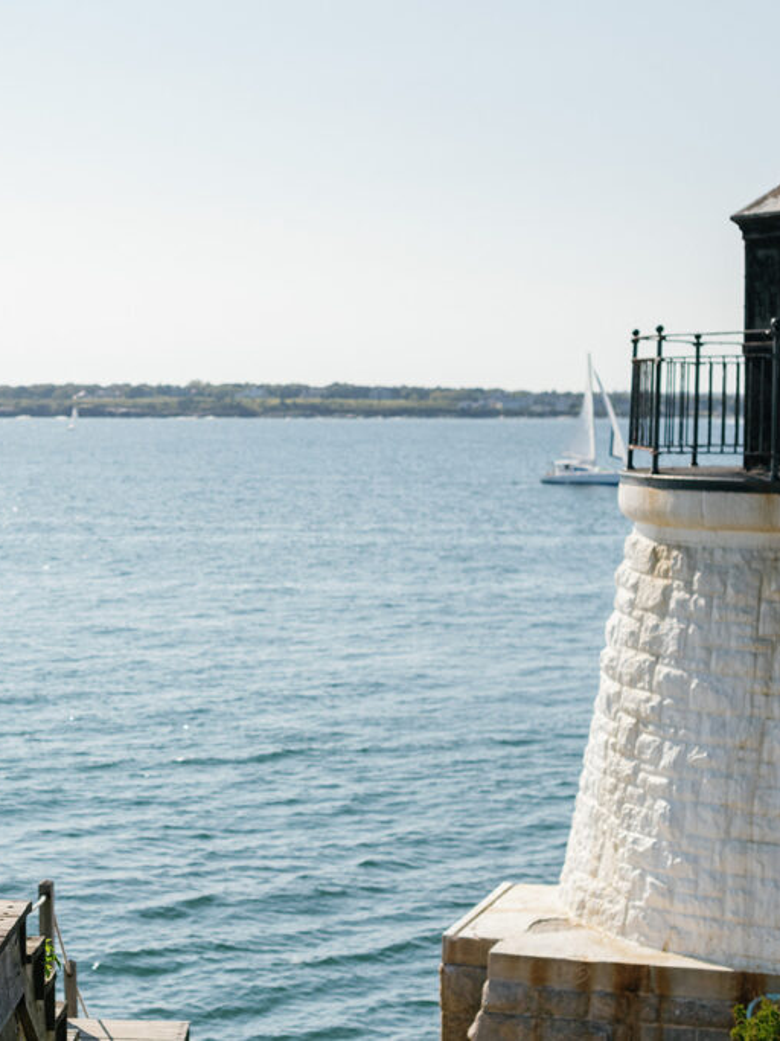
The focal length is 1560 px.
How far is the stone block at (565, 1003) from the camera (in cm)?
993.8
